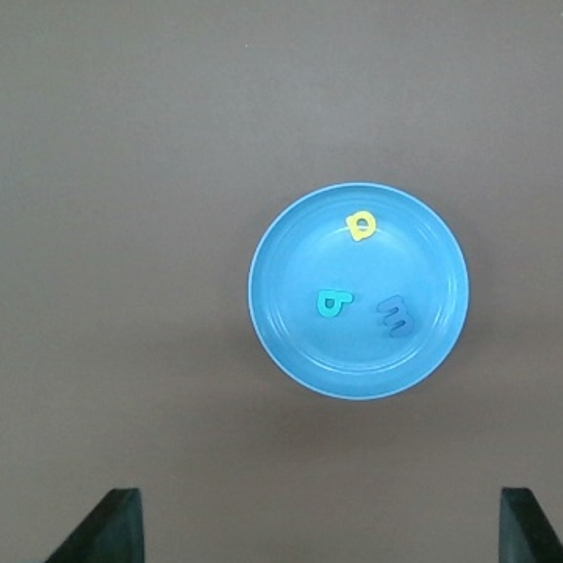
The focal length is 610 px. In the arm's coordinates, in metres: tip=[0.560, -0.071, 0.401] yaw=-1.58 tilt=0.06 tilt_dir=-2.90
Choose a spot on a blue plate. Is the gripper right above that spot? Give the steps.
Blue plate: pixel (358, 277)
Spot straight below the gripper: (344, 277)
Gap right in the image ≈ 0.014 m
Gap up in the image ≈ -0.001 m
Image right, in the arm's axes = (cos(yaw), sin(yaw)) = (cos(-1.58), sin(-1.58)) = (-0.009, -1.000)
Image up, in the arm's axes = (-sin(yaw), cos(yaw)) = (1.000, -0.009)
Move = gap right × image right + gap up × image up = 0.014 × (-0.009, -1.000) + (-0.001) × (1.000, -0.009) = (-0.001, -0.014) m
New position = tip + move = (0.560, -0.071) + (-0.001, -0.014) = (0.559, -0.085) m
Distance to move = √((-0.001)² + (-0.014)²) = 0.014 m
Lined up (within 0.02 m)? 0.014 < 0.02, so yes
